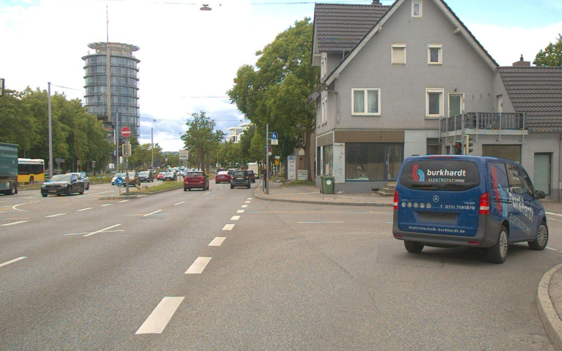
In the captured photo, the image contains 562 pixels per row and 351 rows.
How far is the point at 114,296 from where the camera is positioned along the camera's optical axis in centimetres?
667

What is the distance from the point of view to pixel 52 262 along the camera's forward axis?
8.94 meters

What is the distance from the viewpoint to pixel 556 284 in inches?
274

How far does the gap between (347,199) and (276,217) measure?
917 centimetres

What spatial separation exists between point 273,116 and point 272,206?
23.2 m

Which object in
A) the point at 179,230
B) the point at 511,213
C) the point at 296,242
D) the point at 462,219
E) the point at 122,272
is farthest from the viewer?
the point at 179,230

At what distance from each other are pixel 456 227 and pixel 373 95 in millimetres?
23021

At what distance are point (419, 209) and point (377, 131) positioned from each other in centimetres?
2204

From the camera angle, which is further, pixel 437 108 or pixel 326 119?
pixel 326 119

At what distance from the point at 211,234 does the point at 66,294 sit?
21.0 ft

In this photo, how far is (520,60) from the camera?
103 ft

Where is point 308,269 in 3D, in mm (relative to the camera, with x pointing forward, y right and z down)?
(8565, 444, 1420)

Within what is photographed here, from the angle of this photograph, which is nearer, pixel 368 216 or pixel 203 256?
pixel 203 256

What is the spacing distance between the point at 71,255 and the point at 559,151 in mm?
25373

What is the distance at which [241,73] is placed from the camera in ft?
160

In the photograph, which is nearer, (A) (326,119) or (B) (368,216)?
(B) (368,216)

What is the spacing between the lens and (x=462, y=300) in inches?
258

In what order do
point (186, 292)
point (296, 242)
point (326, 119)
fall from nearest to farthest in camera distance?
point (186, 292), point (296, 242), point (326, 119)

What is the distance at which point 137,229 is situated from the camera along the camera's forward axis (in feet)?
46.4

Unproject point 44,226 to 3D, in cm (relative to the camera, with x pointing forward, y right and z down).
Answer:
(1500, -647, 133)

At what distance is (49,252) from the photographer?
1009 cm

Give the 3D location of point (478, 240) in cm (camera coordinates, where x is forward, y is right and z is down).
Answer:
(885, 327, 103)

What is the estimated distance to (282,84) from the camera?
4702cm
